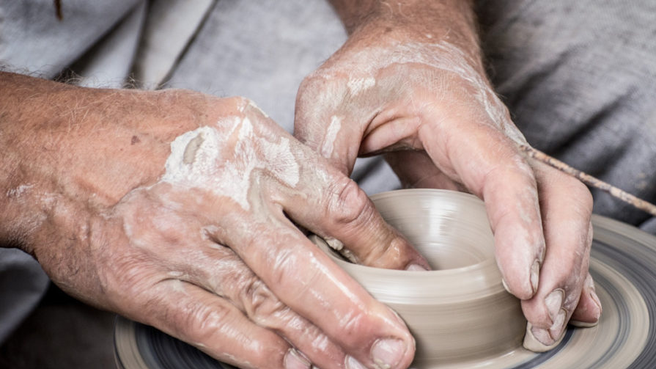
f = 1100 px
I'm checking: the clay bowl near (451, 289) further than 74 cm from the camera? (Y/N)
N

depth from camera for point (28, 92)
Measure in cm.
50.2 cm

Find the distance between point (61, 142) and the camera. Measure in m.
0.479 m

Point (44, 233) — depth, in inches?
19.0 in

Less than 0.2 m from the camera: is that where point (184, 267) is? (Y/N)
N

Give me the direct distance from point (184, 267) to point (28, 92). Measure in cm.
12.0 cm

